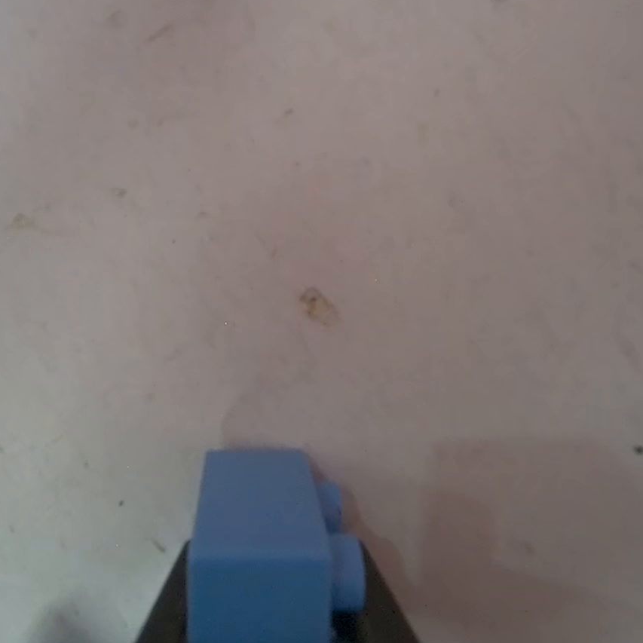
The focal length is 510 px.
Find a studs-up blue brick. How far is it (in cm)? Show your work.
Pixel: (274, 568)
Endpoints: (188, 590), (364, 590)
Size in the image = 364 - 188 = 176 px
Actual size ≈ 2.5 cm
Distance = focal length × actual size / size in the image = 510 × 2.5 / 176 = 7.2 cm
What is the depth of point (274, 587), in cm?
6.6
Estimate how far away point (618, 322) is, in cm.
8.5
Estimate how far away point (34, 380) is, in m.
0.11
